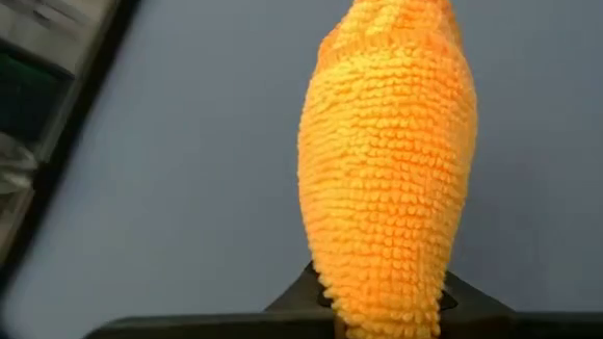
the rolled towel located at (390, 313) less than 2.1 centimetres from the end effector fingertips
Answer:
No.
